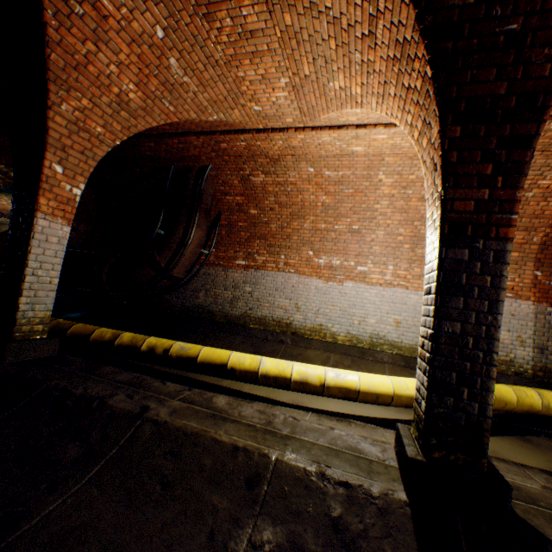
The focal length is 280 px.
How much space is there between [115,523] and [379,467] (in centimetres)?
191

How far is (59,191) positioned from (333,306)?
5.96 meters

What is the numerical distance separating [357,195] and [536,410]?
5191mm

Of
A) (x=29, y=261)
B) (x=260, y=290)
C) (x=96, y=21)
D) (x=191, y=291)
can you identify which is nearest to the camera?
(x=96, y=21)

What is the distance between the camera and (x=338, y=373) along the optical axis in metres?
4.08

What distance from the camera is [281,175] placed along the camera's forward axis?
6.73 meters

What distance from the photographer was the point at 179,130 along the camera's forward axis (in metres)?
5.77

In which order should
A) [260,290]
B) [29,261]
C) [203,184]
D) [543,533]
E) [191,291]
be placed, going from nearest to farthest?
[543,533]
[29,261]
[203,184]
[260,290]
[191,291]

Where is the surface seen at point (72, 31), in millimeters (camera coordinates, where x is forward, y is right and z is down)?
(3006, -2222, -2663)

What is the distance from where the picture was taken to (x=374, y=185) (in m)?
6.27

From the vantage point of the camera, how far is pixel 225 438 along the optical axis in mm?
2320

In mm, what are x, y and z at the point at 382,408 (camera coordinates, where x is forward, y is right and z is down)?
(4891, 1887, 2346)

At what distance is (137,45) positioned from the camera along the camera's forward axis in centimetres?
340

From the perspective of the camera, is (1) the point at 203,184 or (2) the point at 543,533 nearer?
(2) the point at 543,533

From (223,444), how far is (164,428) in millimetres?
568

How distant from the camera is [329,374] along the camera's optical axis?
406 centimetres

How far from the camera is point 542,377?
5.84 metres

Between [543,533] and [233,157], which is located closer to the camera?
[543,533]

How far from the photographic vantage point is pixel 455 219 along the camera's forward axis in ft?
6.95

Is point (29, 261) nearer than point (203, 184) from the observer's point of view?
Yes

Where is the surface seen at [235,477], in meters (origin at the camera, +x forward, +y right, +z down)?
(2.03, -0.30, 1.48)

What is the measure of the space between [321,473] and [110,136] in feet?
16.0

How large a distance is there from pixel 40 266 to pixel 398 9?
15.5 feet
